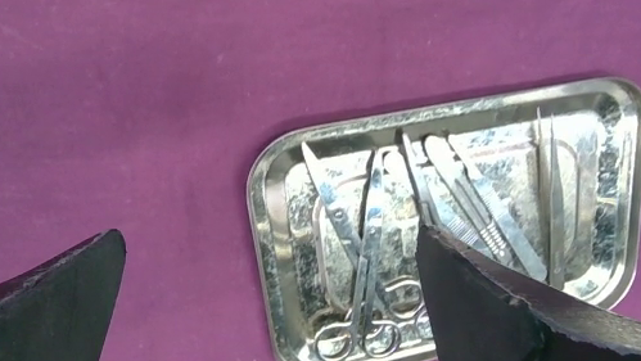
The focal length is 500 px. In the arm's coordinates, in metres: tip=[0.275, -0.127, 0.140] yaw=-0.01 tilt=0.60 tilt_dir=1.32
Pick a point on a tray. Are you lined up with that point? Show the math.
Tray: pixel (603, 113)
Where the gripper would land, going straight down: (242, 137)
Gap right in the picture ≈ 0.220 m
Gap up in the picture ≈ 0.008 m
Picture right, in the arm's axes = (cos(yaw), sin(yaw)) = (cos(-0.01), sin(-0.01)) = (1.000, -0.010)
Picture up, in the arm's axes = (-sin(yaw), cos(yaw)) = (0.010, 1.000)
Move = gap right × picture right + gap up × picture up = 0.220 × (1.000, -0.010) + 0.008 × (0.010, 1.000) = (0.220, 0.006) m
Goal = tip + move = (0.275, -0.127) + (0.220, 0.006) = (0.495, -0.121) m
Length of the move = √(0.220² + 0.006²) = 0.220 m
Lined up (within 0.02 m)? 0.220 ≥ 0.02, so no
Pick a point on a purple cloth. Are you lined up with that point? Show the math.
Purple cloth: pixel (112, 14)
Where the gripper would land, going straight down: (242, 137)
Gap right in the picture ≈ -0.062 m
Gap up in the picture ≈ 0.062 m
Picture right, in the arm's axes = (cos(yaw), sin(yaw)) = (cos(-0.01), sin(-0.01)) = (1.000, -0.010)
Picture up, in the arm's axes = (-sin(yaw), cos(yaw)) = (0.010, 1.000)
Move = gap right × picture right + gap up × picture up = -0.062 × (1.000, -0.010) + 0.062 × (0.010, 1.000) = (-0.061, 0.063) m
Goal = tip + move = (0.275, -0.127) + (-0.061, 0.063) = (0.214, -0.064) m
Length of the move = √((-0.061)² + 0.063²) = 0.088 m
Lined up (within 0.02 m)? 0.088 ≥ 0.02, so no
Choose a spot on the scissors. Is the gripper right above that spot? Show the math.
Scissors: pixel (360, 329)
Where the gripper would land, going straight down: (242, 137)
Gap right in the picture ≈ 0.070 m
Gap up in the picture ≈ -0.123 m
Picture right, in the arm's axes = (cos(yaw), sin(yaw)) = (cos(-0.01), sin(-0.01)) = (1.000, -0.010)
Picture up, in the arm's axes = (-sin(yaw), cos(yaw)) = (0.010, 1.000)
Move = gap right × picture right + gap up × picture up = 0.070 × (1.000, -0.010) + (-0.123) × (0.010, 1.000) = (0.069, -0.124) m
Goal = tip + move = (0.275, -0.127) + (0.069, -0.124) = (0.344, -0.251) m
Length of the move = √(0.069² + (-0.124)²) = 0.142 m
Lined up (within 0.02 m)? 0.142 ≥ 0.02, so no
